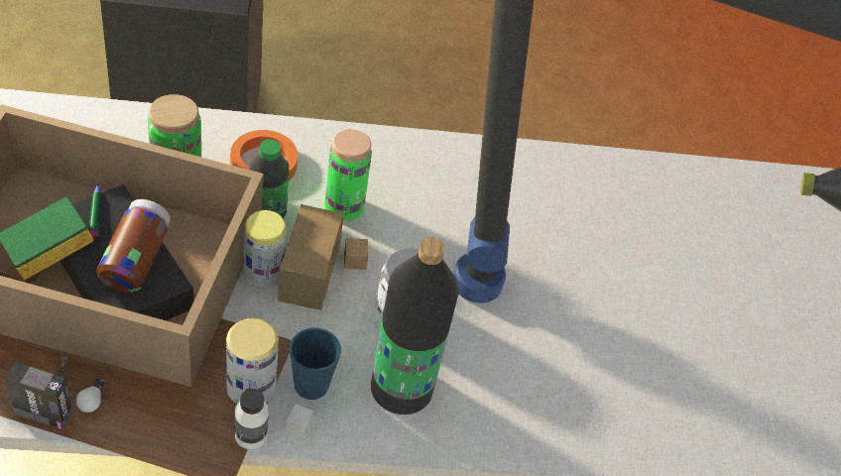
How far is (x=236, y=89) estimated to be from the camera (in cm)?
276.1

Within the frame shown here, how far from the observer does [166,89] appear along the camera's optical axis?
9.062ft

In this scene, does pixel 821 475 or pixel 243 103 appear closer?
pixel 821 475

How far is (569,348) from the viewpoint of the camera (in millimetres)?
1679

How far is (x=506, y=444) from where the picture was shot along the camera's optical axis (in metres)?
1.562

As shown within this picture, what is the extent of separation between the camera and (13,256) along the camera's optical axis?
1.554 metres

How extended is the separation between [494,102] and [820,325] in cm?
69.6

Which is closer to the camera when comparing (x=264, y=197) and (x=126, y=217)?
(x=126, y=217)

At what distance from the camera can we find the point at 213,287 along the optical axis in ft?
5.025

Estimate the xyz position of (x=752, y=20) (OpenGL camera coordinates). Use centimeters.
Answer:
(109.3, 71.7, -378.1)

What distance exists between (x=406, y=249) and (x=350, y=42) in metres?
1.942

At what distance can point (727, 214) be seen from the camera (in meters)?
1.895

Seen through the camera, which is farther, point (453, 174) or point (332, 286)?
point (453, 174)

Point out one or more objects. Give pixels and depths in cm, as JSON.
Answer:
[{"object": "cube", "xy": [300, 420], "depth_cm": 151.3}, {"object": "can", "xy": [252, 358], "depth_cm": 145.5}]

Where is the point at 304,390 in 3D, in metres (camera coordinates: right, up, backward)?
(-0.156, -0.205, -1.546)

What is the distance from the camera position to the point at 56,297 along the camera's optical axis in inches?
58.12

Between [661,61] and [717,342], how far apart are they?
6.614ft

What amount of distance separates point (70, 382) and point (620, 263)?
0.837m
